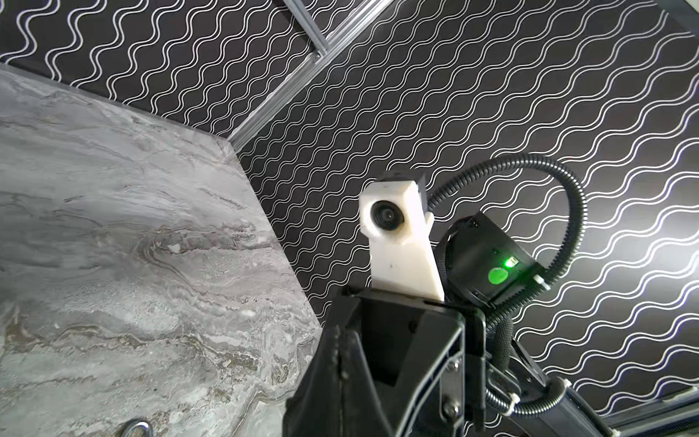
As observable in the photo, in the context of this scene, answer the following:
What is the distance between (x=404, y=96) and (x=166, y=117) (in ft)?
1.934

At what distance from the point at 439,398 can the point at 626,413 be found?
62.6 centimetres

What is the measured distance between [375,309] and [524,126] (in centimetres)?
53.9

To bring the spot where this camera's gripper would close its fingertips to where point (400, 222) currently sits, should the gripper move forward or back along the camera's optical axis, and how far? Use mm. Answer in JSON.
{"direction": "forward", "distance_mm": 51}

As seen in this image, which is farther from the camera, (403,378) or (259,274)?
(259,274)

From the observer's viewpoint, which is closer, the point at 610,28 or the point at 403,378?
the point at 403,378

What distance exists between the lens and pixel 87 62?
44.5cm

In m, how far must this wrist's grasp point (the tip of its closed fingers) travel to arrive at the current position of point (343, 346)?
0.015

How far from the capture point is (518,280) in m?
0.187

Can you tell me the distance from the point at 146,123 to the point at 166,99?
0.290 ft

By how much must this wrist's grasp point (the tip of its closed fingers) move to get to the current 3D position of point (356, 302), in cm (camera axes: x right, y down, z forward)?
(1.0, 0.8, 6.5)

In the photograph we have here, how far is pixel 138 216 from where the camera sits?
0.411 metres

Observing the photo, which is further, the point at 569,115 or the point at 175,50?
the point at 175,50

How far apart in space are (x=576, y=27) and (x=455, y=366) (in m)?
0.657

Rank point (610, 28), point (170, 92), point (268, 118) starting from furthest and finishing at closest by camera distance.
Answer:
point (268, 118) > point (170, 92) > point (610, 28)

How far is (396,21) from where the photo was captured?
2.057 feet

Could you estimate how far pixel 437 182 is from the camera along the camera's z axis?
574 mm

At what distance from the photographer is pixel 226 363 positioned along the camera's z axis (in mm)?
399

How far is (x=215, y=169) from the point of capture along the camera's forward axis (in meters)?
0.642

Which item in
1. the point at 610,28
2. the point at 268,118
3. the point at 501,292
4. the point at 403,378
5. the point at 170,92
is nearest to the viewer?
the point at 403,378

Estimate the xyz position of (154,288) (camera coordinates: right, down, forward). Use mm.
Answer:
(-287, 120, 372)

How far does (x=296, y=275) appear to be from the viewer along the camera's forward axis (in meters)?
0.678

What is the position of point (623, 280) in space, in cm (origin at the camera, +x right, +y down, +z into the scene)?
(50.9, 13.0, 44.4)

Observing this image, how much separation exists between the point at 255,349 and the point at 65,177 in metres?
0.388

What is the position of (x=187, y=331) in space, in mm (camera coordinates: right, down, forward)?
(-241, 184, 378)

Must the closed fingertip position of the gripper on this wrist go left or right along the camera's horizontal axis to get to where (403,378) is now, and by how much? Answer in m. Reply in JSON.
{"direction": "right", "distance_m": 0.028}

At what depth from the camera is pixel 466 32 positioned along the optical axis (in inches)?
21.87
